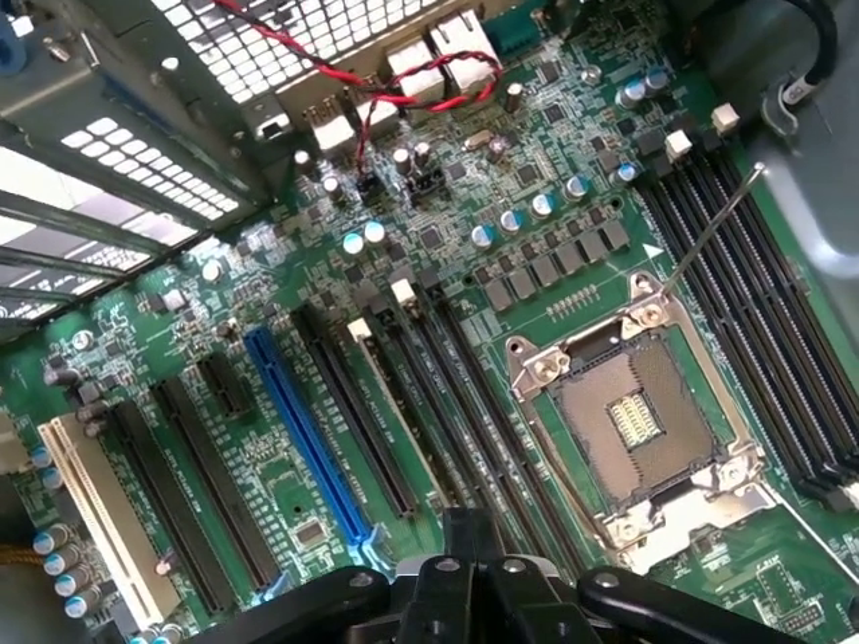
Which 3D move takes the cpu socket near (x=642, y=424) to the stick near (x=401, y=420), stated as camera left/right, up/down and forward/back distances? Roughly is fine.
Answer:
Left: 95 millimetres; up: 2 millimetres; back: 4 millimetres
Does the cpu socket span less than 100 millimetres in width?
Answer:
Yes
